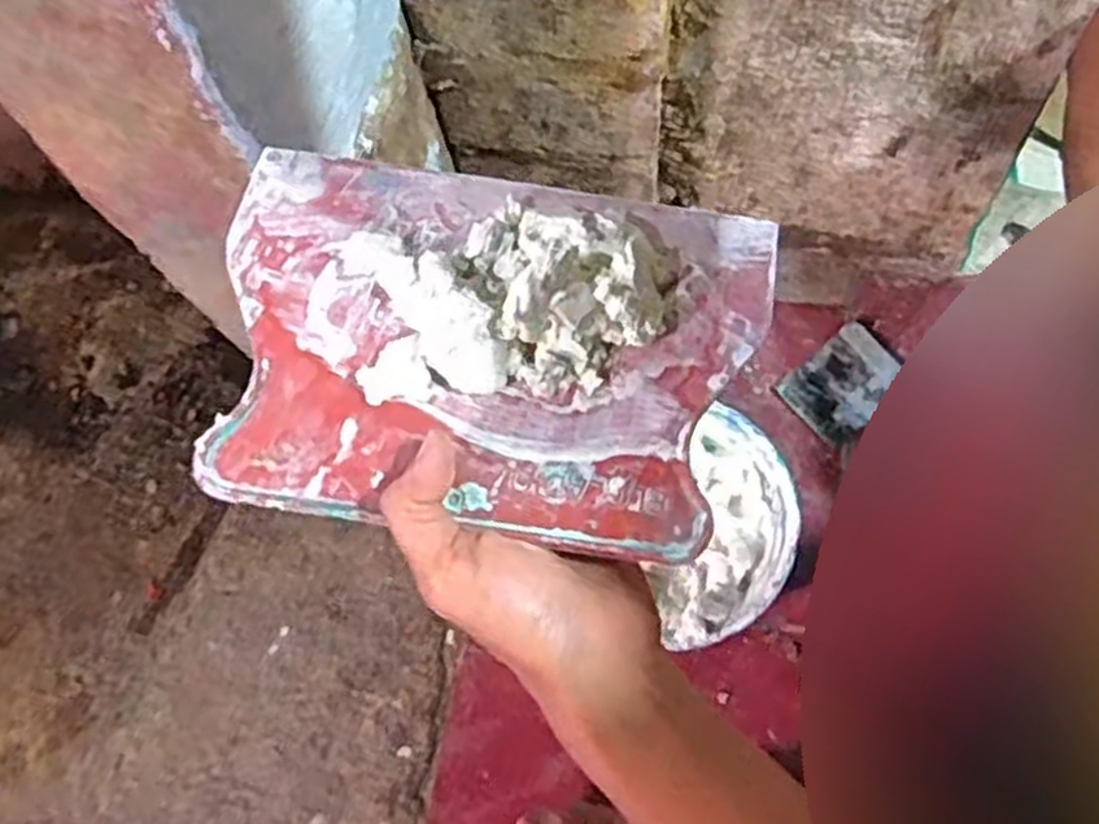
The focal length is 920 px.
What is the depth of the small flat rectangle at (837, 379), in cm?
83.4
